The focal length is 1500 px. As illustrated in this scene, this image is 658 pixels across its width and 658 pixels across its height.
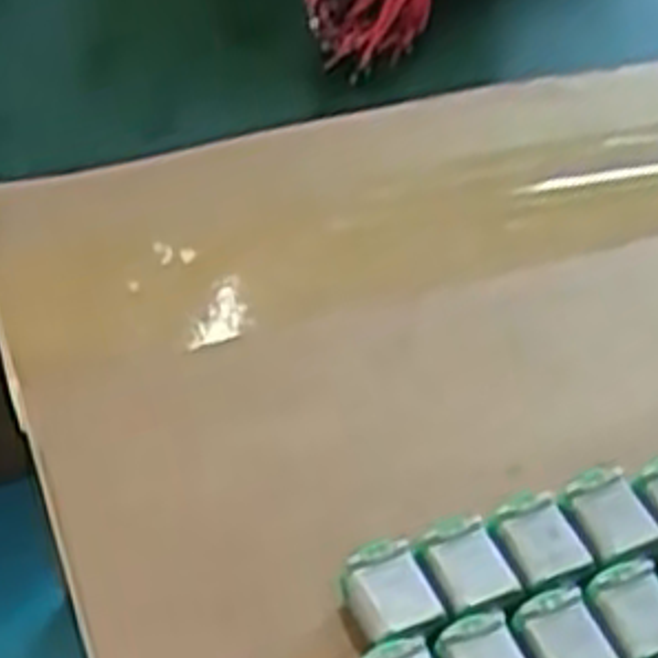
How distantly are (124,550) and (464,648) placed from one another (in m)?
0.09

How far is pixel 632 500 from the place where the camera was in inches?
14.36

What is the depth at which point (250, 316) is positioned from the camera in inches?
17.01

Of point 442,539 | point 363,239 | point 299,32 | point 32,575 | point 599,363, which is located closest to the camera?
point 442,539

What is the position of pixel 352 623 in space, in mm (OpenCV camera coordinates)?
(6, 72, 360)

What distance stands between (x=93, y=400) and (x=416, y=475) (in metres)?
0.09

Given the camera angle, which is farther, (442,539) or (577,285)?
(577,285)

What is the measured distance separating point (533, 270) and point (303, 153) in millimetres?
89

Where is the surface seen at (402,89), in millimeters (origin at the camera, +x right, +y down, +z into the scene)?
(25, -80, 507)

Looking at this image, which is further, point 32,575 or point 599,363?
point 32,575

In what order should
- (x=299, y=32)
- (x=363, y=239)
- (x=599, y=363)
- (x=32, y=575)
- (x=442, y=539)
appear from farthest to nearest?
(x=32, y=575) → (x=299, y=32) → (x=363, y=239) → (x=599, y=363) → (x=442, y=539)

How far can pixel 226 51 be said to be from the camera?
0.55 metres

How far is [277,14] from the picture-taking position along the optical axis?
53.8 cm

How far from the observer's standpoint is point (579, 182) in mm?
473

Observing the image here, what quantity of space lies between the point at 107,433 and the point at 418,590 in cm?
10.0

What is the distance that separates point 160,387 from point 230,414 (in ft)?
0.07

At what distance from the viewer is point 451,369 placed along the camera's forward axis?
0.41 m

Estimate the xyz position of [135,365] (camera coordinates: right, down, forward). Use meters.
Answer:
(-0.053, 0.010, 0.416)

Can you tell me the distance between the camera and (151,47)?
1.804 ft

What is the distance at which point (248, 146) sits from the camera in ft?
1.58

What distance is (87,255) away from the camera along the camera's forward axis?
1.500 feet

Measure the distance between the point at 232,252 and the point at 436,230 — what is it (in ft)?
0.20
